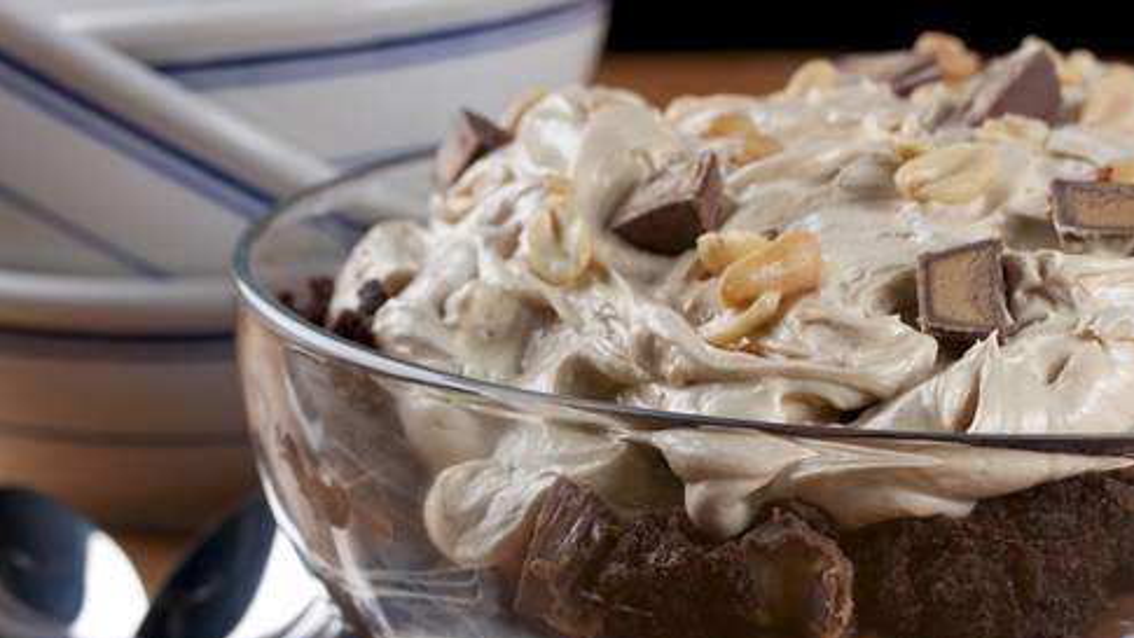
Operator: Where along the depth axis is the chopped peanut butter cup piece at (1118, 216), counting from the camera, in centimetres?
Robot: approx. 33.8 centimetres
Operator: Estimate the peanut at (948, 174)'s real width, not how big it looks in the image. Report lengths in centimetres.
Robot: approx. 0.9 centimetres
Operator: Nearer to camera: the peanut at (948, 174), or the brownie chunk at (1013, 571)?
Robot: the brownie chunk
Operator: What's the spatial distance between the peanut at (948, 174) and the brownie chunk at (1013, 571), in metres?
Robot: approx. 0.082 metres
